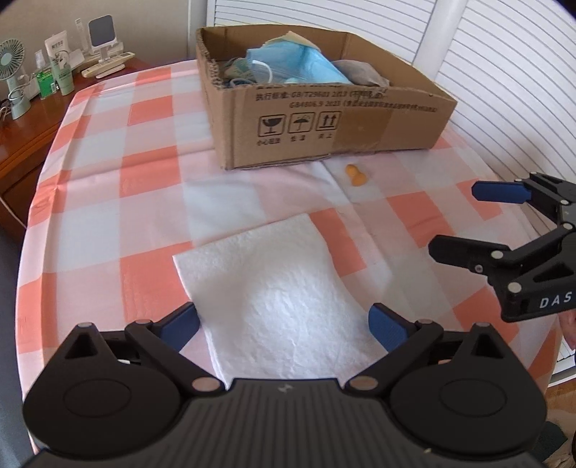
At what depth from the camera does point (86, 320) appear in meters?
0.14

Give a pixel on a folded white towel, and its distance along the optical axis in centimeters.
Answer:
(288, 288), 16.0 centimeters

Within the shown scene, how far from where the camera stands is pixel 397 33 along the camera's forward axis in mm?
383

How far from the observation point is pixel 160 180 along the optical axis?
0.670 ft

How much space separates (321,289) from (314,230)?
47mm

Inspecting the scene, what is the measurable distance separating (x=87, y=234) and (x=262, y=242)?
0.453 ft

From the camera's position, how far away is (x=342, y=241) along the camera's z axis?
0.638 ft

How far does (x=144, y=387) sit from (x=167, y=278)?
0.12 meters

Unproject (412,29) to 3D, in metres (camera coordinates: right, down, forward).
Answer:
(0.252, -0.419, 0.355)

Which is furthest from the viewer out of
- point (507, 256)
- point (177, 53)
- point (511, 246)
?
point (177, 53)

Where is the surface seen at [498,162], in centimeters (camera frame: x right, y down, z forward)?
(39.9, -14.9, 36.6)

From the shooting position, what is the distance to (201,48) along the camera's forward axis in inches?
8.41

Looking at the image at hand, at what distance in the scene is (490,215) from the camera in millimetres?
240

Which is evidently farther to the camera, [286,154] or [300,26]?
[300,26]

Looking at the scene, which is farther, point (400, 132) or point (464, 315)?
point (400, 132)

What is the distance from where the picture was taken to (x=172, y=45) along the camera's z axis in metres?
0.72

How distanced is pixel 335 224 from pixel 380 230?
39mm

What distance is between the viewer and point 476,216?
9.25 inches
